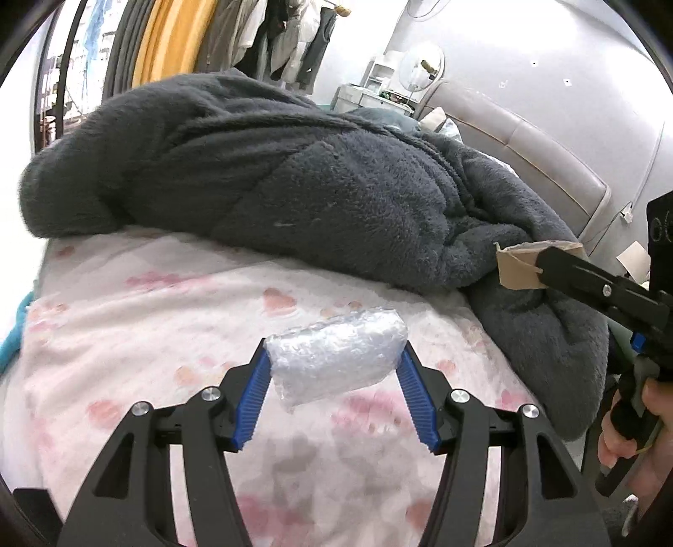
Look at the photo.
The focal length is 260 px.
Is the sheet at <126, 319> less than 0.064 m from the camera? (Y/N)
N
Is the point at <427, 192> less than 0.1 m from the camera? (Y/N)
N
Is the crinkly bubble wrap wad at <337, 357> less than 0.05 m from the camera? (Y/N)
N
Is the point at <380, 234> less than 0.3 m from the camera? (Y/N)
Y
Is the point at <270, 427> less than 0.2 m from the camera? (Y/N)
Y
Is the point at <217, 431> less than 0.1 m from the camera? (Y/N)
Y
